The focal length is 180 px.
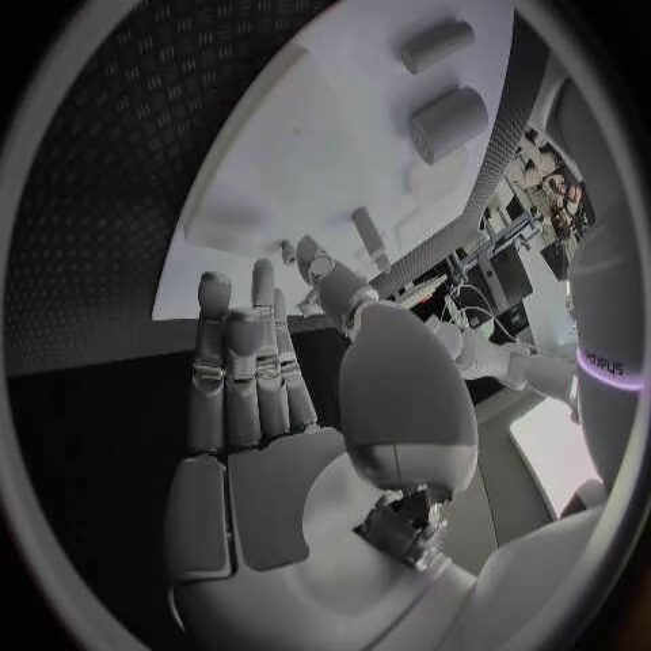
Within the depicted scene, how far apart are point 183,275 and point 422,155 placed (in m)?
0.212

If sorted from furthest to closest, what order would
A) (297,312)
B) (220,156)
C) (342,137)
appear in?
(297,312)
(342,137)
(220,156)

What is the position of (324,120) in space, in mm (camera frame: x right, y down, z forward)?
(3, -91, 78)

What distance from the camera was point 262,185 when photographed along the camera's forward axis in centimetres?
9.5

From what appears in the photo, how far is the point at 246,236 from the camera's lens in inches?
4.77

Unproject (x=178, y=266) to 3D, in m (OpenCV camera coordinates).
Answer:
(-0.114, -0.038, 0.119)

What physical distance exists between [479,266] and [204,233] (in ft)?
5.188

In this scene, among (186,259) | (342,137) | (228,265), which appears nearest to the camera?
(342,137)

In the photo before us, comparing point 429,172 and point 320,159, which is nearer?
point 320,159

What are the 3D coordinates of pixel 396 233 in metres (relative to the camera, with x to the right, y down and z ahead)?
(0.116, -0.111, 0.252)

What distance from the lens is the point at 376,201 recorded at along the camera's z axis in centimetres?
16.4

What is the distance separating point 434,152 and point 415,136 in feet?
0.068

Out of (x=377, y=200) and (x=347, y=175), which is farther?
(x=377, y=200)

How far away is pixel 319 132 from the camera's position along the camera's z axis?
8.3 cm

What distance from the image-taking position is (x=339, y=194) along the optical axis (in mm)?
134

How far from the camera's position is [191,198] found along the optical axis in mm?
82

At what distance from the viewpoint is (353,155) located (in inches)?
4.19

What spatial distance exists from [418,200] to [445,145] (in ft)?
0.379

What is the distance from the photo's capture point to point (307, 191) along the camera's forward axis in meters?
0.117

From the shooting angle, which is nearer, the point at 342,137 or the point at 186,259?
the point at 342,137

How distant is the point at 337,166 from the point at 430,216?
219mm

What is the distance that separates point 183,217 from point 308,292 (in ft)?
0.693

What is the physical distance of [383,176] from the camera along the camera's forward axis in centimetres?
13.7
